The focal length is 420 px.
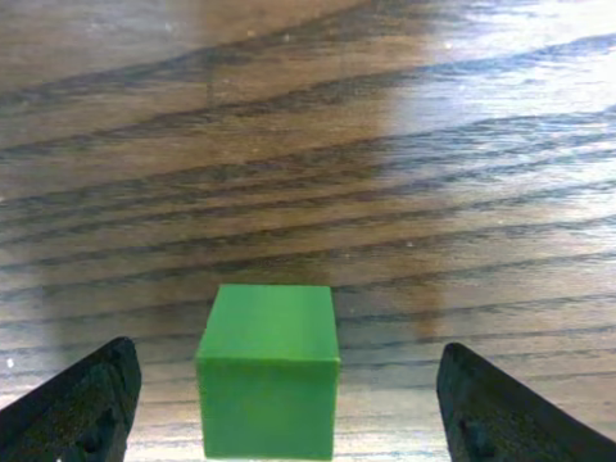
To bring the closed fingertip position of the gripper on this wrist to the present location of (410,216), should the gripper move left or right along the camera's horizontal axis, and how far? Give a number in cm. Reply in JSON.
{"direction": "right", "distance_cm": 2.7}

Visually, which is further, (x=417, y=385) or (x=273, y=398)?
(x=417, y=385)

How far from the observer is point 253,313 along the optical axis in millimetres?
86

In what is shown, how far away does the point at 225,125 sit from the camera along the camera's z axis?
8.5cm

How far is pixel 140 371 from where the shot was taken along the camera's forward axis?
10.2 centimetres

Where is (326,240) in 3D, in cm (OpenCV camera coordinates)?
(0.4, 0.2, 9.5)

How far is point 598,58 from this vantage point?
83 mm

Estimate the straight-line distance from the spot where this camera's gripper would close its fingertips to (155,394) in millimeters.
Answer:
40

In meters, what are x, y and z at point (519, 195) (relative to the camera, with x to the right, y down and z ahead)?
(0.045, -0.008, 0.092)

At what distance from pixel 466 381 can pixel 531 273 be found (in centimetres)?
3.2

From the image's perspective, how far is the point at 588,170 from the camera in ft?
0.298

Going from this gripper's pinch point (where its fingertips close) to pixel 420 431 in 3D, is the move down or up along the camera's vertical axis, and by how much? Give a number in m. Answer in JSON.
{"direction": "down", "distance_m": 0.024}

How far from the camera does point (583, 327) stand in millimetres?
106

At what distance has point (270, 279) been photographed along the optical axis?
98 mm

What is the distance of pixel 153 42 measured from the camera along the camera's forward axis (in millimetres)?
79

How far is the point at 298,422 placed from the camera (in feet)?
0.254

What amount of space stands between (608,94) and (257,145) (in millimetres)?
70

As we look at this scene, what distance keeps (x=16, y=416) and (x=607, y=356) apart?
13.0 centimetres

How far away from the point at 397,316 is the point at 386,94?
0.052m

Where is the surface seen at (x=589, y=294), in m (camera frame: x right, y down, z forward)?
(0.067, 0.015, 0.102)

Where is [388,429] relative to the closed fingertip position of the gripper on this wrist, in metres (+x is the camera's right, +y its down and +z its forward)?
(0.027, 0.023, 0.018)

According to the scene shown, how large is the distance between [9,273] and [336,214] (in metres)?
0.078

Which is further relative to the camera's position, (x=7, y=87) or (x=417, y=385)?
(x=417, y=385)
